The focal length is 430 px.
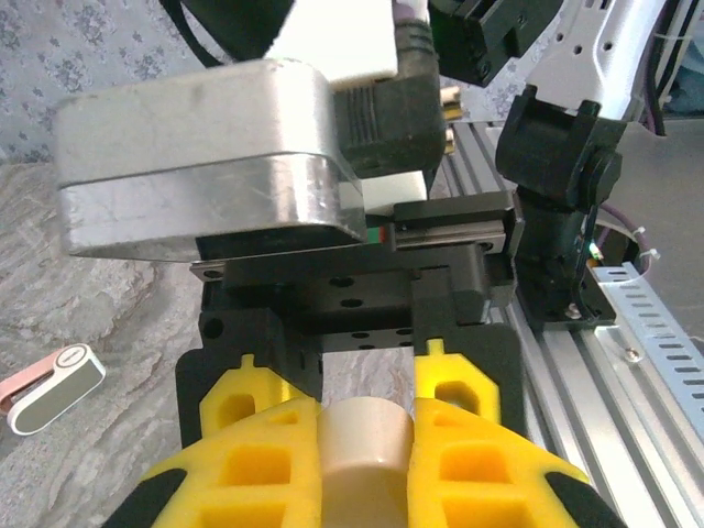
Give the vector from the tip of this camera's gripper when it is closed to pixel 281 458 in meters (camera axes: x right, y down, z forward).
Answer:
(-0.014, -0.004, -0.024)

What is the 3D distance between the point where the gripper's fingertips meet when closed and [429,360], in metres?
0.02

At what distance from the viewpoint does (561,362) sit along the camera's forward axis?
0.33 meters

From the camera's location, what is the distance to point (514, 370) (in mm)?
101

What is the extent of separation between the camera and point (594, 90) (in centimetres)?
29.2

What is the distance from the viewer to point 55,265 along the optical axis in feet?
1.45

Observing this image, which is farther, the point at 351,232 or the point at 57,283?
the point at 57,283

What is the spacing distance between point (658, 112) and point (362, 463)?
683 millimetres

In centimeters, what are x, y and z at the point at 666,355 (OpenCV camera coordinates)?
(23.5, 6.9, 32.5)

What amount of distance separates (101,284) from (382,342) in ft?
1.20

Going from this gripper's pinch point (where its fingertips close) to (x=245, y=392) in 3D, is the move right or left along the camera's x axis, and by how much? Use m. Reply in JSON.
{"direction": "left", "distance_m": 0.030}

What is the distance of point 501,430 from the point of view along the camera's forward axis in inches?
2.89

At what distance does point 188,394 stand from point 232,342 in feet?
0.06

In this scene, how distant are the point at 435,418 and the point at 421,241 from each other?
5.0 centimetres

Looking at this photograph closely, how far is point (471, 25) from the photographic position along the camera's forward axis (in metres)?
0.15

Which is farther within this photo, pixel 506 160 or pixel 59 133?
pixel 506 160

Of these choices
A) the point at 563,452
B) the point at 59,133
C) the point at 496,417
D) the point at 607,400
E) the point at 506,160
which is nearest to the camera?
the point at 59,133

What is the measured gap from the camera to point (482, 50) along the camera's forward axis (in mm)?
163

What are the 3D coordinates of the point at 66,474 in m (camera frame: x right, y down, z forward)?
(-0.189, 0.136, 0.277)

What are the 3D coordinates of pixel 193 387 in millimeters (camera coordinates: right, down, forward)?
(-43, 32, 113)

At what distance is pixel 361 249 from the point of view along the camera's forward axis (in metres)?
0.11

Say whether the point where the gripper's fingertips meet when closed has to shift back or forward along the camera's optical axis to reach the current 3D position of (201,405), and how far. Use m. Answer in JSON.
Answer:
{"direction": "forward", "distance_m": 0.019}

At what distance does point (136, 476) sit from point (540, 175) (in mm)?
353

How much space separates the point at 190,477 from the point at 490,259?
0.329 feet

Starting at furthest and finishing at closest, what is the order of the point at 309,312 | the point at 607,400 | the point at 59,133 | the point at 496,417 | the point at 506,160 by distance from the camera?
the point at 506,160 > the point at 607,400 > the point at 309,312 > the point at 496,417 > the point at 59,133

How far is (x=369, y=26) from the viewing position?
0.06 m
